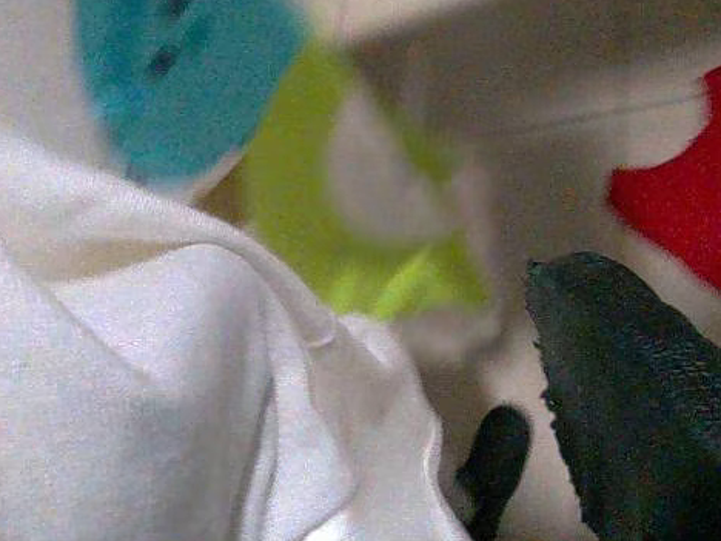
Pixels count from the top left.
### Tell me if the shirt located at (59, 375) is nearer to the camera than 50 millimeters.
no

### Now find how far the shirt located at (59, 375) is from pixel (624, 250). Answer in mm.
763 millimeters

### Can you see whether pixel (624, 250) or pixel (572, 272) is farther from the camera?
pixel (624, 250)

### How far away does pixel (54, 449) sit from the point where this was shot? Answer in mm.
80 millimeters

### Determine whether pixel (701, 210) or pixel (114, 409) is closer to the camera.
pixel (114, 409)

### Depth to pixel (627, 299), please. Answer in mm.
78 millimeters

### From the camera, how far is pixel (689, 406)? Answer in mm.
64 millimeters

